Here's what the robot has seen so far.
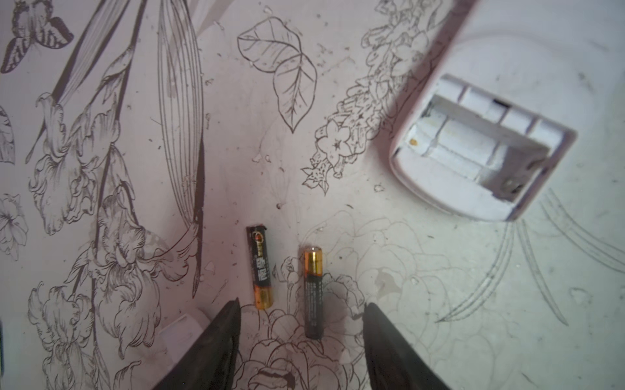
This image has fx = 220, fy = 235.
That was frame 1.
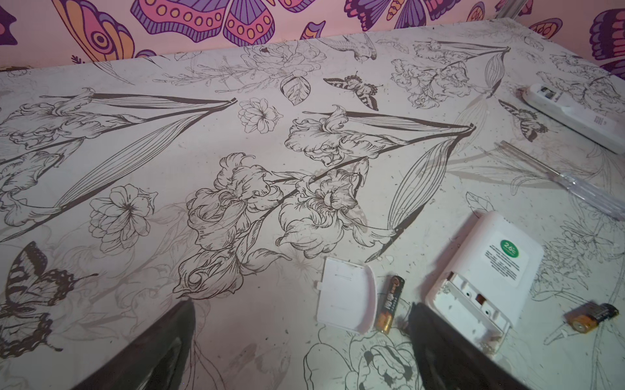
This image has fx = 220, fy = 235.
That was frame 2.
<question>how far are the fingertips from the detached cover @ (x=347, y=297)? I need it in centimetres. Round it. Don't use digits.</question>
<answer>Ten centimetres.</answer>
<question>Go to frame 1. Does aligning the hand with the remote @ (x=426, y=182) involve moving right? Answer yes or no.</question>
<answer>Yes.</answer>
